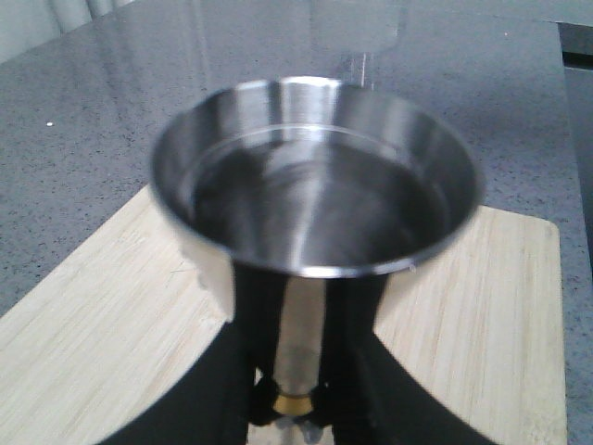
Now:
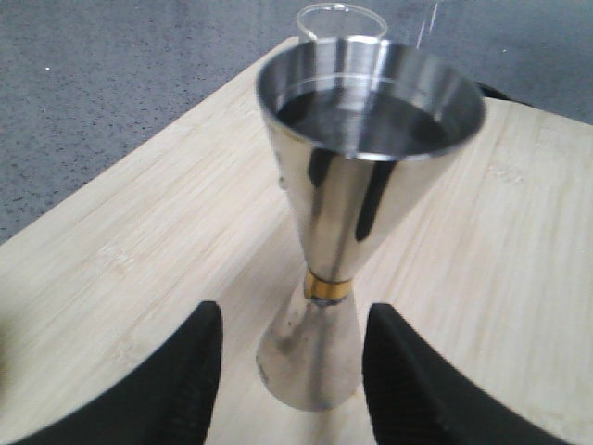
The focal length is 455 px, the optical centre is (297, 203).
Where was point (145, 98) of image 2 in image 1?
[44, 230]
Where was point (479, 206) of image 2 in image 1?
hidden
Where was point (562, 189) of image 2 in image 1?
[448, 286]
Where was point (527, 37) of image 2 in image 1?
[434, 102]
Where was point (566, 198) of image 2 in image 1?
[451, 297]
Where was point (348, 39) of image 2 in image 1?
moved
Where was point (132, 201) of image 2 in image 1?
[4, 371]
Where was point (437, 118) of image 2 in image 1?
moved
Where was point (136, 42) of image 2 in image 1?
[43, 164]
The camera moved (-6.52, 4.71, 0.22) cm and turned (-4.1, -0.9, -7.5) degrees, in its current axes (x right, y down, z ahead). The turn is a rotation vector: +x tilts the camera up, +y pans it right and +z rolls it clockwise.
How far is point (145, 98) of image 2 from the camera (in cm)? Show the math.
Match in image 1: (44, 230)
Lens distortion: small
With the camera's turn undone = (44, 230) rotated by (4.1, 0.9, 7.5) degrees = (54, 165)
Shift in x = 54 - 145 = -91 px
Pixels from centre = 54 - 297 = -243 px
Depth = (focal length * move right - pixels from centre * move ahead) / shift = (455 * (-6.52) - (-243) * 0.22) / (-91) = (-2966.6 - (-53.46)) / (-91) = -2913.14 / (-91) = 32.0 cm
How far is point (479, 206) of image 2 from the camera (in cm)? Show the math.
Match in image 1: hidden, so can't triangulate
Depth by eye ≈ 24.5 cm
